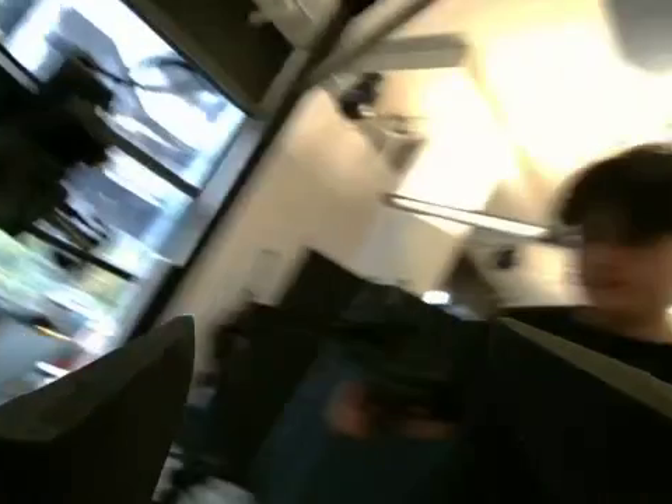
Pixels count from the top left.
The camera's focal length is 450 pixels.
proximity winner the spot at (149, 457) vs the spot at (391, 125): The spot at (149, 457)
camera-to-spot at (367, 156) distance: 3.60 m
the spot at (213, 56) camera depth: 3.23 m
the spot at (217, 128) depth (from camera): 3.41 m
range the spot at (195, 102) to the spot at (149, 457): 3.54 m
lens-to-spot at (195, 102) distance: 3.28 m
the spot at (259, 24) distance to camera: 3.43 m
